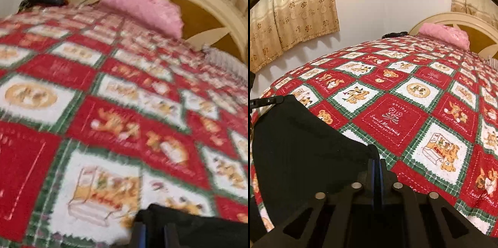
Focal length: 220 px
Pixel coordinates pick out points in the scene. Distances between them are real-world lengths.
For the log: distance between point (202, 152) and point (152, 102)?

10.5 centimeters

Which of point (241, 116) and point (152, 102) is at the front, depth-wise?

point (152, 102)

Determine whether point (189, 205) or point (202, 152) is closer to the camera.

point (189, 205)

